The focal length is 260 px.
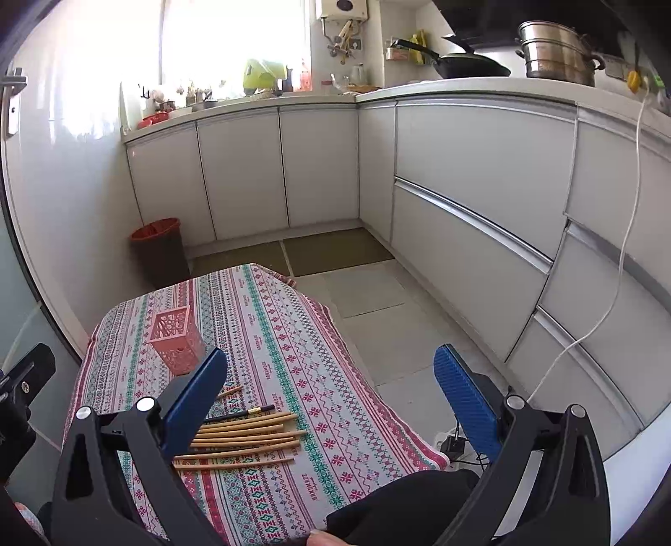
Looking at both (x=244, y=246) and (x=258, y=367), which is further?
(x=244, y=246)

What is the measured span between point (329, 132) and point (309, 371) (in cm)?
115.4

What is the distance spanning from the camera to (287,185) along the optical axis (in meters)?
1.25

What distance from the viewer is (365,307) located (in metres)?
0.95

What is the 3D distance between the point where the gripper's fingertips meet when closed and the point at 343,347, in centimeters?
35.9

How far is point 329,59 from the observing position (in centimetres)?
132.5

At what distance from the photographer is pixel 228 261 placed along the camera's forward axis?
1.26 meters

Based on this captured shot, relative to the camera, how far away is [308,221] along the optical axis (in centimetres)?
139.7

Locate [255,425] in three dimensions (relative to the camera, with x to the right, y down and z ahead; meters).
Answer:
(-0.111, 0.216, 0.324)

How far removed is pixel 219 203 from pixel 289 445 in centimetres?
119.1

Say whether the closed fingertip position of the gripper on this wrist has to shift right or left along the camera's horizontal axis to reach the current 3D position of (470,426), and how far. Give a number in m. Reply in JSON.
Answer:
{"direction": "right", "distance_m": 0.050}

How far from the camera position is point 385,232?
118.9cm

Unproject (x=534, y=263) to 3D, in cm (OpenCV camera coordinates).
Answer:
(45.3, -3.2, 44.3)

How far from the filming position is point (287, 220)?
1359 mm

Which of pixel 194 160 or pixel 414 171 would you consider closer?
pixel 414 171

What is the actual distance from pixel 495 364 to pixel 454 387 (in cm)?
75.1

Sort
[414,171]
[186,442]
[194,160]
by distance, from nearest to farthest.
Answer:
[186,442]
[414,171]
[194,160]

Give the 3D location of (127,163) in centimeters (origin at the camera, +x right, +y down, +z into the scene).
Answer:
(-101.3, -56.8, 89.3)

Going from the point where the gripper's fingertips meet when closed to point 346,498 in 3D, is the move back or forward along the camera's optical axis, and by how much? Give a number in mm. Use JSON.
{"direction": "forward", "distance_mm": 106}

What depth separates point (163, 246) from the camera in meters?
0.95

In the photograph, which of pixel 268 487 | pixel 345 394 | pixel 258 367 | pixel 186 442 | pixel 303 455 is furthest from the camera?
pixel 258 367

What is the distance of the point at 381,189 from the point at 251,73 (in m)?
1.02

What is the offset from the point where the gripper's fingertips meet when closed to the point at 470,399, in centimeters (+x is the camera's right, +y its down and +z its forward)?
(4.9, 0.7, -5.3)

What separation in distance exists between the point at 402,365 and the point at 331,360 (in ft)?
1.24

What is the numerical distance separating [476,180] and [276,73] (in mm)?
1297

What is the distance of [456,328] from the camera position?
82.4 centimetres

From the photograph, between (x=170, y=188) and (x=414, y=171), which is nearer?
(x=414, y=171)
